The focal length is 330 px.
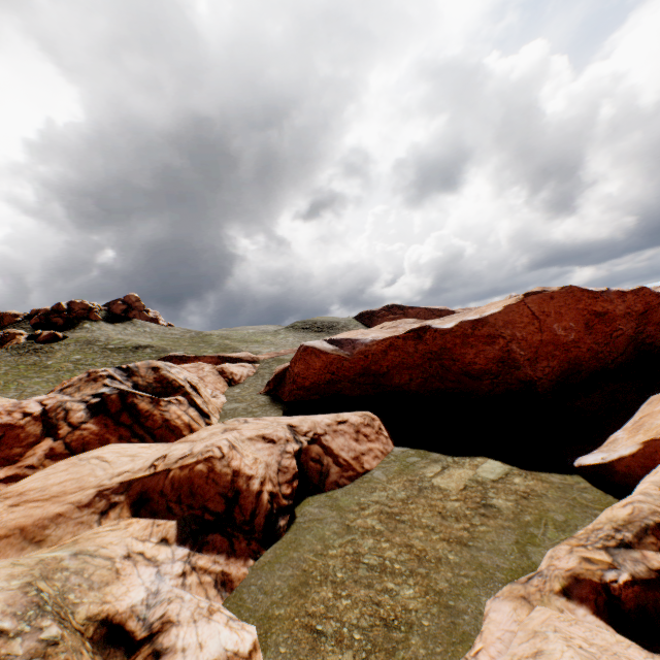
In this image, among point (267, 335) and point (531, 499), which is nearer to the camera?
point (531, 499)

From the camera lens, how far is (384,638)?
31.7 feet

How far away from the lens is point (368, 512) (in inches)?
604

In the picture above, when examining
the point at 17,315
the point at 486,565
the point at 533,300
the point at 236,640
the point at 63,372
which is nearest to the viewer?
the point at 236,640

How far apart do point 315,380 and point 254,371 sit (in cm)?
1445

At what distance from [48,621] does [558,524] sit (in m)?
17.1

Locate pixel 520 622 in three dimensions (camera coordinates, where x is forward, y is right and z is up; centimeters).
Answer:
(894, 515, -792)

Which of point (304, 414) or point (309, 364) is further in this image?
point (309, 364)

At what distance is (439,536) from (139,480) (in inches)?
501

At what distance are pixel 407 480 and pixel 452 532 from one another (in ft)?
13.6

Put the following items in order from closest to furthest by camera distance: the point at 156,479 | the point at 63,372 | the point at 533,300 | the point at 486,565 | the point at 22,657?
1. the point at 22,657
2. the point at 486,565
3. the point at 156,479
4. the point at 533,300
5. the point at 63,372

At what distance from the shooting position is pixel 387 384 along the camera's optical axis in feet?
99.5

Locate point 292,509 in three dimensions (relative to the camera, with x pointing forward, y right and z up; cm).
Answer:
(1536, -175, -838)

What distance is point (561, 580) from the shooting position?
937 cm

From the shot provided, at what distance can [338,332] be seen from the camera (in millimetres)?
69000

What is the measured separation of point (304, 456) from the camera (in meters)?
18.0

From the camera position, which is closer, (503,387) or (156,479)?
(156,479)

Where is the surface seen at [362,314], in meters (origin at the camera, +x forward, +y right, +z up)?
(79.25, 7.80, 3.84)

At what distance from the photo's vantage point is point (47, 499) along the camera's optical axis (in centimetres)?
1384

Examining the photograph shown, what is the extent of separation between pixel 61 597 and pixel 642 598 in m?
14.2

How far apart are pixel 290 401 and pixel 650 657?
26542 millimetres

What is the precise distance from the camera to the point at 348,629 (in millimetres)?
9906

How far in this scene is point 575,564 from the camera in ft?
30.8
